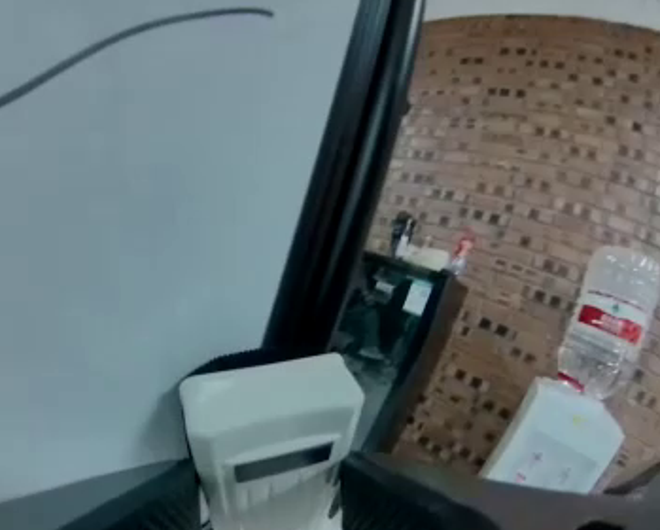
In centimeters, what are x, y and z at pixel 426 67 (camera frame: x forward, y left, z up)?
(159.7, -61.0, 118.9)

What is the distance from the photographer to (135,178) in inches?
2.58

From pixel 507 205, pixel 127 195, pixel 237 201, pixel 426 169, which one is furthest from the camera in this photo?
pixel 426 169

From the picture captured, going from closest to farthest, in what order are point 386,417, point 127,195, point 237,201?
point 127,195, point 237,201, point 386,417

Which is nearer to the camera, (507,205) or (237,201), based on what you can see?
(237,201)

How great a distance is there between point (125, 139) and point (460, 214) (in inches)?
60.66

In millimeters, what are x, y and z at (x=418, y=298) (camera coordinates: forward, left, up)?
(1041, -325, -115)

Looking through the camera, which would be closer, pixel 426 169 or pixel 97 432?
pixel 97 432

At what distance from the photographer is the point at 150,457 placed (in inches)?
3.68

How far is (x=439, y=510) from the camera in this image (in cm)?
4.9

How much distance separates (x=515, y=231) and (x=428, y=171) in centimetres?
54.1

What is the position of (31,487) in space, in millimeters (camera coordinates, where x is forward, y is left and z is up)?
(44, 97, -72)

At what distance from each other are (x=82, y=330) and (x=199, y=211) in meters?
0.051

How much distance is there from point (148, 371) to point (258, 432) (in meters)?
0.046

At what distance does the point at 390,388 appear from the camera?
1.051 metres

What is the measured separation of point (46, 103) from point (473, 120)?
5.761 ft

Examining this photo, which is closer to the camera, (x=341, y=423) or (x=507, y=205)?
(x=341, y=423)

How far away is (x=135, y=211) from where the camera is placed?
68 mm

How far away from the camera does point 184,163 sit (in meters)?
0.077

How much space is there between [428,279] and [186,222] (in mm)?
1034

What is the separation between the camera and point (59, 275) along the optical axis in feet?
0.174

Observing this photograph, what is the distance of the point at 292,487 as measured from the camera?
0.255 feet

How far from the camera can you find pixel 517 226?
1.259 meters
